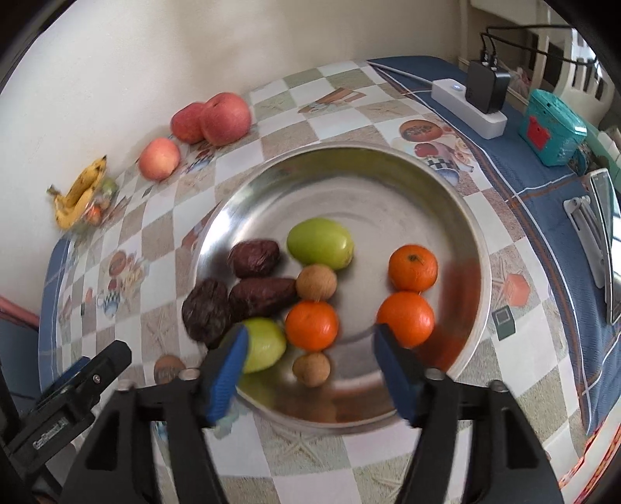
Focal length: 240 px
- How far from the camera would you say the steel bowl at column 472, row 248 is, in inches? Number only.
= 5.7
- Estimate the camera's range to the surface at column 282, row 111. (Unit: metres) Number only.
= 0.312
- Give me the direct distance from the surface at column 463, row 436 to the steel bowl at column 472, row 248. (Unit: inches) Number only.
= 5.8
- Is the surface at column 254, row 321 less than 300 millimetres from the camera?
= Yes.
